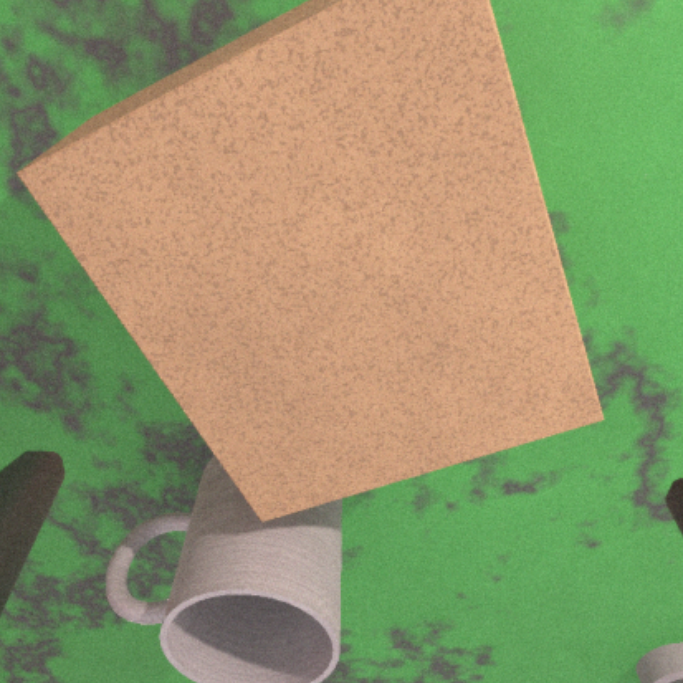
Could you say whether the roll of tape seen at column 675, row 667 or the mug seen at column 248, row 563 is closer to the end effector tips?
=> mug
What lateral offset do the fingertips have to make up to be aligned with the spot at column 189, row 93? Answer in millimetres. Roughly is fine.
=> left: 46
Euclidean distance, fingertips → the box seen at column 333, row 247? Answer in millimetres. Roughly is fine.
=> 108
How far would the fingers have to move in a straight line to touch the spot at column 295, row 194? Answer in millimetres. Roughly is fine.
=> 111
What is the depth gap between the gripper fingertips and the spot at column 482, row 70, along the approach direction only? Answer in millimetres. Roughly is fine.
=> 107
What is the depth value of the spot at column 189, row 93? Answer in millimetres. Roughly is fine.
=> 184
